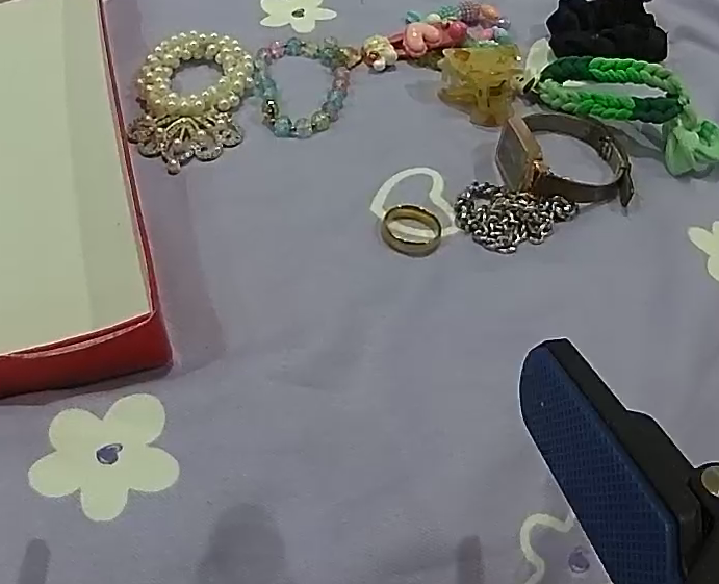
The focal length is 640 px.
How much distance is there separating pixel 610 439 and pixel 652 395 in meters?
0.129

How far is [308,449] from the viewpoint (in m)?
0.180

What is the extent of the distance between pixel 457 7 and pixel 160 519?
298mm

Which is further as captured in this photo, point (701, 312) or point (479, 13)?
point (479, 13)

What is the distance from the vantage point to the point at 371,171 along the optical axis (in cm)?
26.6

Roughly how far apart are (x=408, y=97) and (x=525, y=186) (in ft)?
0.256

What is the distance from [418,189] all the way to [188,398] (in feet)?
0.423

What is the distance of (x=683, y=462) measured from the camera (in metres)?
0.082

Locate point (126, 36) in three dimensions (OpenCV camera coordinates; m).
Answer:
(-0.125, -0.136, 0.311)

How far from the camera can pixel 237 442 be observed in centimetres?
17.7

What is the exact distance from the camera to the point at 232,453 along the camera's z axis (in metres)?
0.174

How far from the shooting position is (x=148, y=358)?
18.9 cm

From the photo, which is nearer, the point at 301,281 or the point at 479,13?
the point at 301,281

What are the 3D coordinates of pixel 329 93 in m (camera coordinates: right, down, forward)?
(-0.013, -0.093, 0.291)

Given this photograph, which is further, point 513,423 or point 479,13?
point 479,13

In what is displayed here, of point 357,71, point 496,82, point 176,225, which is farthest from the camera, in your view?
point 357,71

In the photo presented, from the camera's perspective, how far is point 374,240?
24.2 cm

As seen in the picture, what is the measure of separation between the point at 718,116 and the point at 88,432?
0.335m

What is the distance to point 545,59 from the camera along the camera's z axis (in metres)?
0.325

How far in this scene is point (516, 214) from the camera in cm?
25.4

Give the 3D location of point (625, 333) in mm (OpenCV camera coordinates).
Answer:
(95, 18, 217)

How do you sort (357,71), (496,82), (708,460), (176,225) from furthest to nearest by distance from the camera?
(357,71)
(496,82)
(176,225)
(708,460)

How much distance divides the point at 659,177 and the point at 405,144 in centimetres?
12.2
